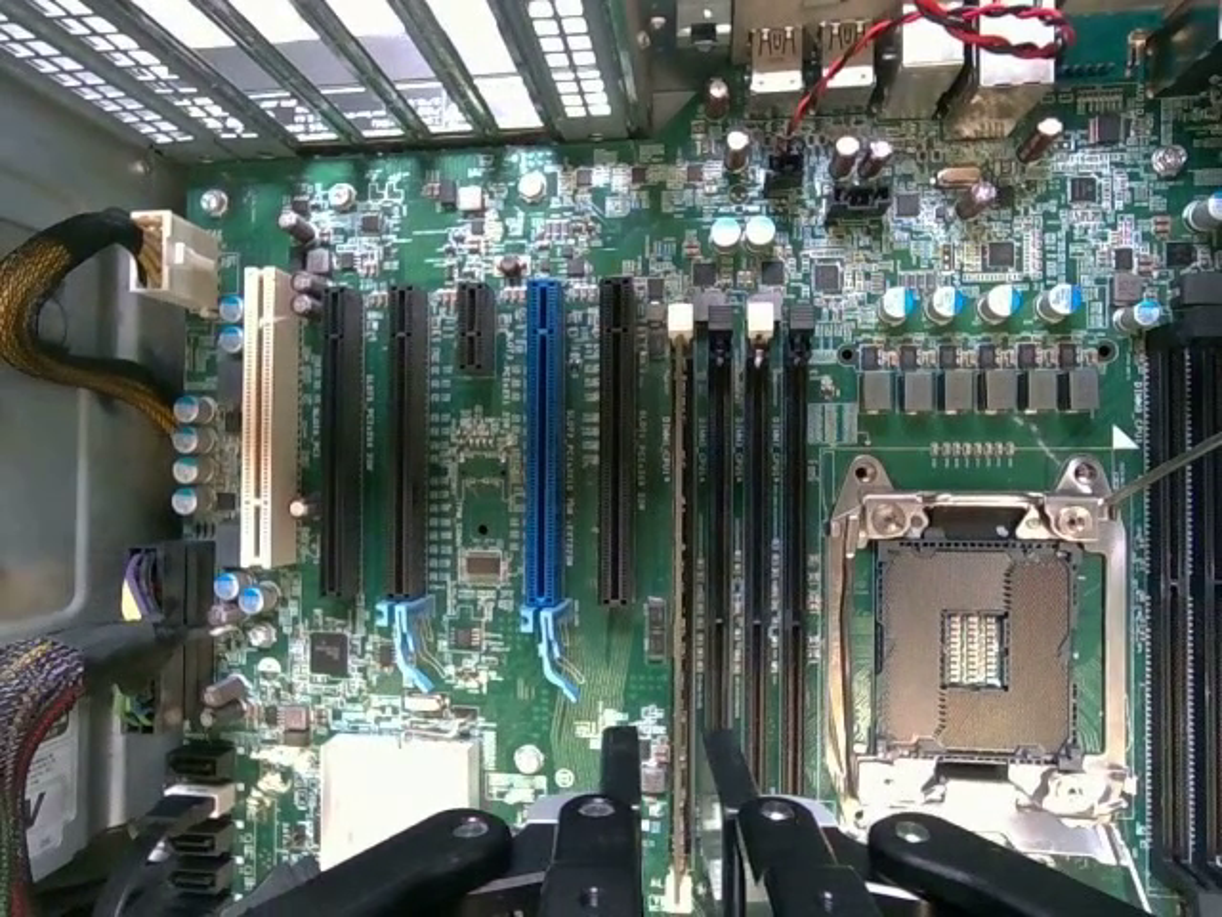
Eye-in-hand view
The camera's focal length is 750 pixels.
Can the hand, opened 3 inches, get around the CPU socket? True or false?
true
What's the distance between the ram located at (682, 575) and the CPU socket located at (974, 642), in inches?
roughly 3.2 inches
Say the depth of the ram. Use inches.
roughly 8.2 inches
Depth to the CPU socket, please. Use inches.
roughly 7.9 inches
